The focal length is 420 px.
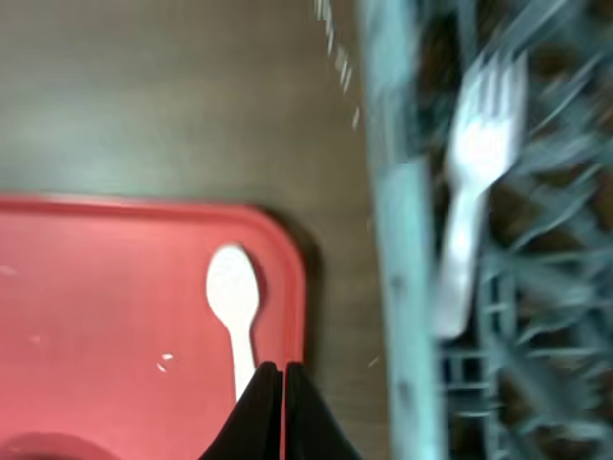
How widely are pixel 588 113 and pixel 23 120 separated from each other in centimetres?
35.7

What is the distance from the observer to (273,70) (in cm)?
25.6

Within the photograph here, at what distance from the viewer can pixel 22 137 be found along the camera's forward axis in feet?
0.93

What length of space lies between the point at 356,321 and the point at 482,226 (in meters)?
0.09

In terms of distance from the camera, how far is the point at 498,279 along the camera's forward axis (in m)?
0.23

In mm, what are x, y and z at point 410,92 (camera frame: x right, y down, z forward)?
(38, -50, 153)

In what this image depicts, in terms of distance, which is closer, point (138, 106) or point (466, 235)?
point (466, 235)

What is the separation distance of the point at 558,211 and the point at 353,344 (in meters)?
0.14

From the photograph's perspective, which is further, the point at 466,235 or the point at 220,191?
the point at 220,191

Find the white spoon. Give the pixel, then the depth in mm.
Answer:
(234, 294), 262 mm

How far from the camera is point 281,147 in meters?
0.26

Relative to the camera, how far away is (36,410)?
0.972 ft

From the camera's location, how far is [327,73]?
0.25 meters

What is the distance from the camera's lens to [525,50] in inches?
9.05

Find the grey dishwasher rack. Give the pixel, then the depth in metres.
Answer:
(400, 256), 0.159 metres

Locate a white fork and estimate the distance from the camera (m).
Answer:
[476, 141], 0.183 m

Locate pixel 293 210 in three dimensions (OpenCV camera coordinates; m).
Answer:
(-0.009, -0.012, 0.261)

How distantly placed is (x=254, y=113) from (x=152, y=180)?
8.2 centimetres

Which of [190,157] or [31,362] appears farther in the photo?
[31,362]

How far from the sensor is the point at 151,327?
0.910 ft
